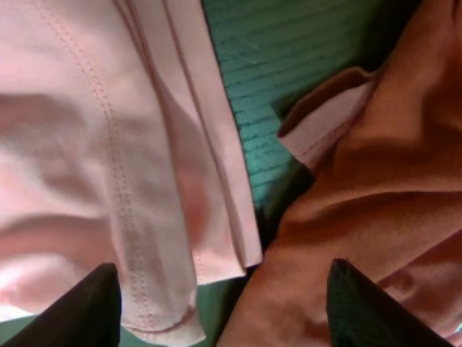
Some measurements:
Operator: What's the distance from the claw tips to the pink fabric at (32,159)?
Robot: 8.2 centimetres
